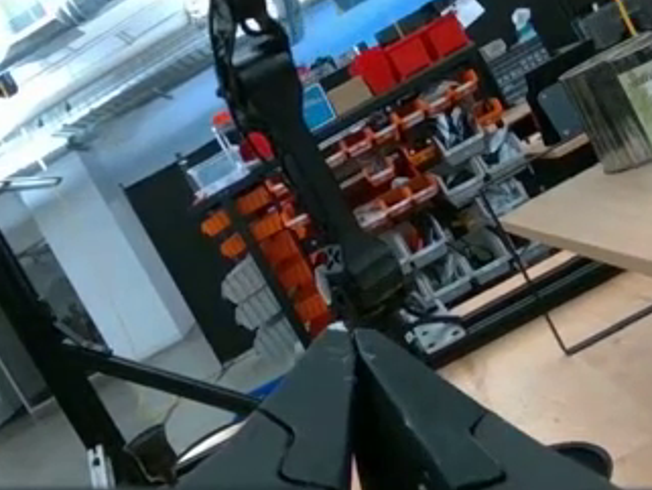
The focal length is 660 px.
Prompt: So is the spot at [393, 143] further from the camera than 6 meters, would you say?
A. Yes
B. No
Response: B

Prompt: Work out how far the spot at [263, 96] is from the camera's viewpoint.
A. 0.4 meters
B. 0.7 meters
C. 1.4 meters
Response: B

Prompt: Tell me: the spot at [386, 118] or the spot at [305, 173], which is nearer the camera?
A. the spot at [386, 118]
B. the spot at [305, 173]
Response: B

Prompt: Camera distance of the spot at [222, 190]?
A. 2.9 meters
B. 1.0 meters
C. 1.7 meters
Response: A

Prompt: Length of the straight line joining the spot at [53, 192] and the spot at [222, 190]?
A. 4.4 meters
B. 2.1 meters
Response: B

Prompt: How do the spot at [53, 192] and the spot at [285, 417] compare, which is closer to the camera?
A. the spot at [285, 417]
B. the spot at [53, 192]
Response: A

